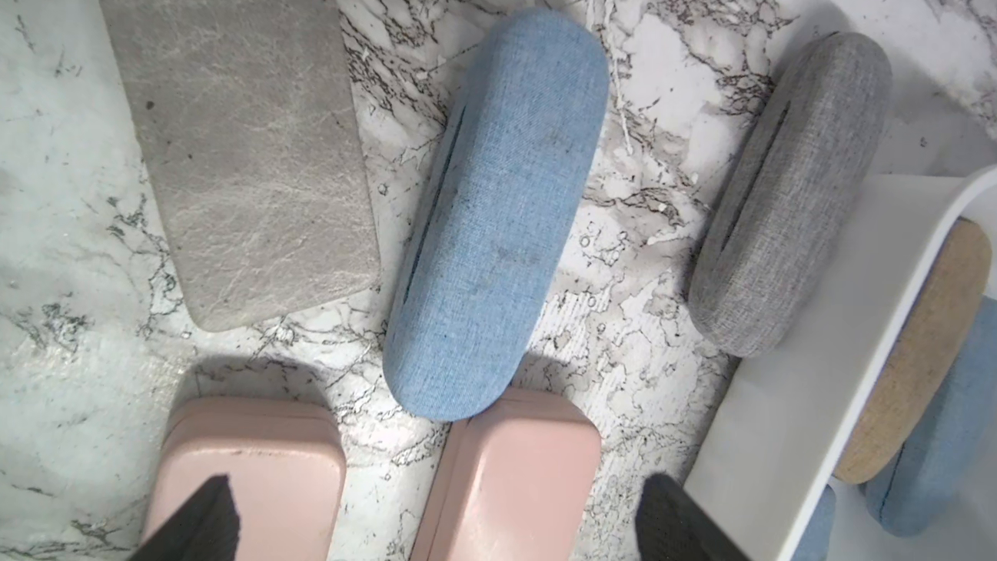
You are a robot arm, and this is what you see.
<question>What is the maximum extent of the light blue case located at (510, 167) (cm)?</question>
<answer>15.2 cm</answer>
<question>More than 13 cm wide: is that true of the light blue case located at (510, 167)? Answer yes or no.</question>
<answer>no</answer>
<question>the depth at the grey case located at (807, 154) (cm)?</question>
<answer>23.8 cm</answer>
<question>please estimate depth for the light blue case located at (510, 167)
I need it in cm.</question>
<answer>18.8 cm</answer>
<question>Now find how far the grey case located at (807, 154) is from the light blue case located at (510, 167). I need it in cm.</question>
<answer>15.4 cm</answer>
